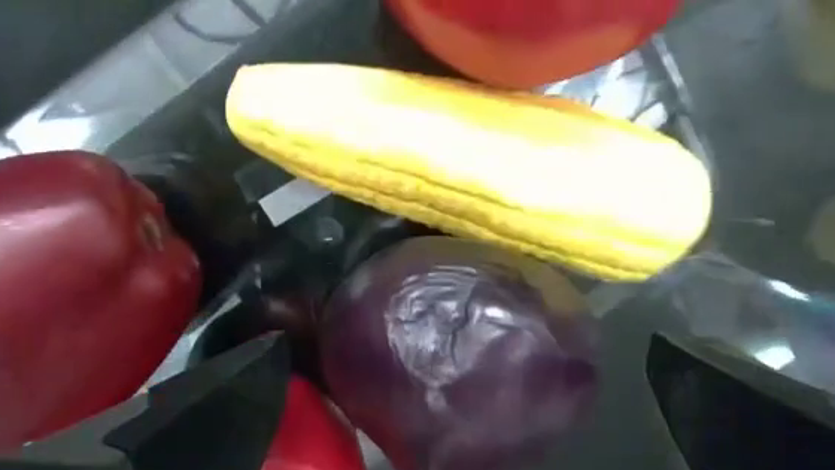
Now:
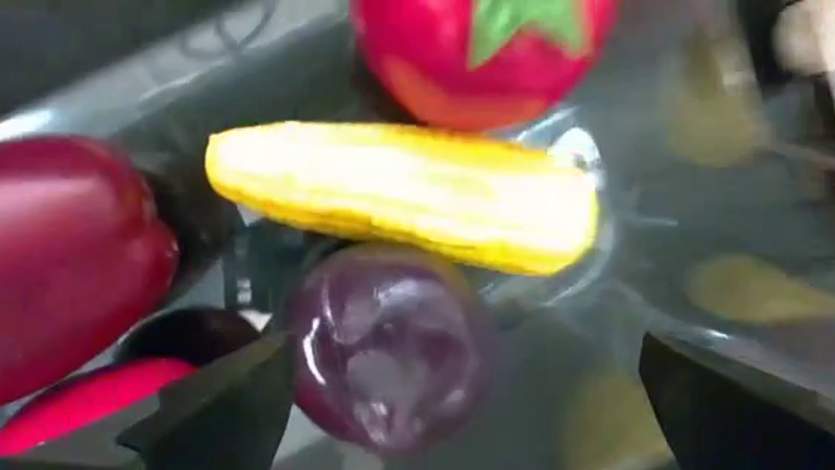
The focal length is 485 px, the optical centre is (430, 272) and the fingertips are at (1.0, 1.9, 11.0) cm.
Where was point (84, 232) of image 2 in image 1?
[77, 266]
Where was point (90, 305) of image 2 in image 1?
[100, 348]
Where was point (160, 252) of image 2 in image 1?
[174, 275]
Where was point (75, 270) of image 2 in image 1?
[73, 313]
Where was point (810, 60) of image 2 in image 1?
out of view
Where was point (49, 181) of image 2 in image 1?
[35, 210]
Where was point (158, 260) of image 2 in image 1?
[173, 284]
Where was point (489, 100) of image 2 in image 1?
[558, 38]
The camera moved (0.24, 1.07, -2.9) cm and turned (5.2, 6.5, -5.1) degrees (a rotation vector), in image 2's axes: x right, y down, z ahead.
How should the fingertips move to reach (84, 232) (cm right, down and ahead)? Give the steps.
Same point in image 1: (77, 266)
Lens distortion: small
Corrected for the turn = (77, 266) rotated by (-5.2, -6.5, 5.1) degrees = (-15, 275)
Shift in x = -15 - 84 = -99 px
Pixels from centre = -15 - 430 = -445 px
Depth = (focal length * move right - pixels from centre * move ahead) / shift = (485 * 0.24 - (-445) * (-2.9)) / (-99) = (116.4 - 1290.5) / (-99) = -1174.1 / (-99) = 11.9 cm
Right of the camera ~ -8.7 cm
Down from the camera ~ -1.0 cm
Offset = (right, down, depth) - fingertips = (-8.7, -1.0, 11.9) - (1.0, 1.9, 11.0) = (-9.7, -2.9, 0.9) cm
Would the fingertips close on that exact spot? no
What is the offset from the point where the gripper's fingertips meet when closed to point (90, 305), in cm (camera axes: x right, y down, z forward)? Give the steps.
Same point in image 1: (100, 348)
Lens distortion: small
Corrected for the turn = (100, 348) rotated by (-5.2, -6.5, 5.1) degrees = (-3, 367)
Shift in x = -3 - 90 = -93 px
Pixels from centre = -3 - 430 = -433 px
Depth = (focal length * move right - pixels from centre * move ahead) / shift = (485 * 0.24 - (-433) * (-2.9)) / (-93) = (116.4 - 1255.7) / (-93) = -1139.3 / (-93) = 12.3 cm
Right of the camera ~ -8.8 cm
Down from the camera ~ 0.8 cm
Offset = (right, down, depth) - fingertips = (-8.8, 0.8, 12.3) - (1.0, 1.9, 11.0) = (-9.8, -1.1, 1.3) cm
Would the fingertips close on that exact spot? no
